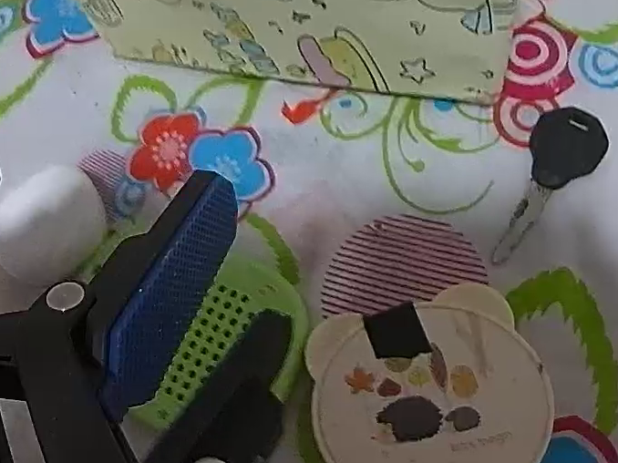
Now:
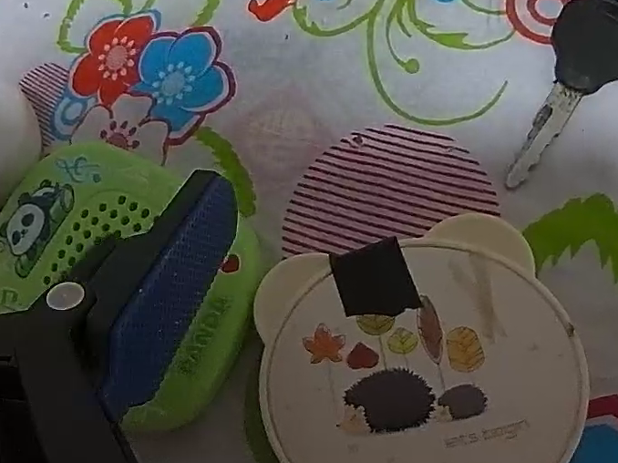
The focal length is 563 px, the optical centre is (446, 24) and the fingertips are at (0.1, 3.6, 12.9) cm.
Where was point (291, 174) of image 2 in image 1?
[326, 252]
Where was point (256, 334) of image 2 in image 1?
[307, 373]
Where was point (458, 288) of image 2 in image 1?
[458, 338]
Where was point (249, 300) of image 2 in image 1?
[301, 349]
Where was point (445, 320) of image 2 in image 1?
[449, 360]
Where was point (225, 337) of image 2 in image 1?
[283, 374]
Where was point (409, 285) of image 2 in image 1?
[422, 336]
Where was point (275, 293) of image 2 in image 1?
[321, 343]
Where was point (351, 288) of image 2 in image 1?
[379, 338]
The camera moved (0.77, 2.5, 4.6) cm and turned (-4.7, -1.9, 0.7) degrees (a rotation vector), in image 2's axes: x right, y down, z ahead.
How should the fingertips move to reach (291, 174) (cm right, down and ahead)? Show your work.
Match in image 1: (326, 252)
Lens distortion: noticeable, but triangulation still works here
Corrected for the turn = (326, 252) rotated by (4.7, 1.9, -0.7) degrees = (351, 200)
Shift in x = 351 - 291 = 60 px
Pixels from centre = 351 - 446 = -95 px
Depth = (focal length * move right - pixels from centre * move ahead) / shift = (563 * 0.77 - (-95) * 4.6) / 60 = (433.51 - (-437)) / 60 = 870.51 / 60 = 14.5 cm
Right of the camera: about -4.2 cm
Down from the camera: about 4.1 cm
From the fingertips = (right, down, depth) - fingertips = (-4.2, 4.1, 14.5) - (0.1, 3.6, 12.9) = (-4.3, 0.5, 1.6) cm
Between the fingers? maybe
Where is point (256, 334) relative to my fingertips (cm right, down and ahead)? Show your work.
Match in image 1: (307, 373)
Lens distortion: noticeable, but triangulation still works here
Corrected for the turn = (307, 373) rotated by (4.7, 1.9, -0.7) degrees = (336, 311)
Shift in x = 336 - 256 = 80 px
Pixels from centre = 336 - 446 = -110 px
Depth = (focal length * move right - pixels from centre * move ahead) / shift = (563 * 0.77 - (-110) * 4.6) / 80 = (433.51 - (-506)) / 80 = 939.51 / 80 = 11.7 cm
Right of the camera: about -4.7 cm
Down from the camera: about 7.6 cm
From the fingertips = (right, down, depth) - fingertips = (-4.7, 7.6, 11.7) - (0.1, 3.6, 12.9) = (-4.8, 4.0, -1.2) cm
Between the fingers? no
